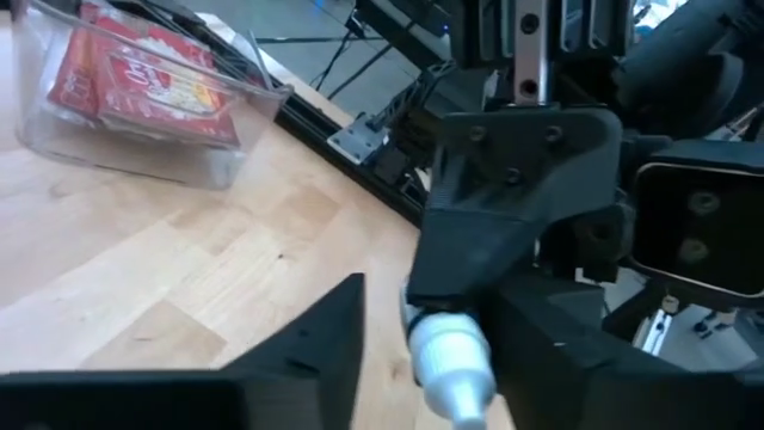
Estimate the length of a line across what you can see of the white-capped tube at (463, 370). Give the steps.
True size: about 1.5 cm
Opposite edges: (415, 377), (491, 366)
Apparent size = sqrt((491 - 415)^2 + (377 - 366)^2) = 77 px
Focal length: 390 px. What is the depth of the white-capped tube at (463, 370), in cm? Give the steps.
Distance from the camera = focal length * true size / apparent size = 390 * 1.5 / 77 = 7.6 cm
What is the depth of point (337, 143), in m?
0.474
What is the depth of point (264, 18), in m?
3.528
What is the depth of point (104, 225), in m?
0.247
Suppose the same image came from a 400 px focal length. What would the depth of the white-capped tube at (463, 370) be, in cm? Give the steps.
Distance from the camera = focal length * true size / apparent size = 400 * 1.5 / 77 = 7.8 cm
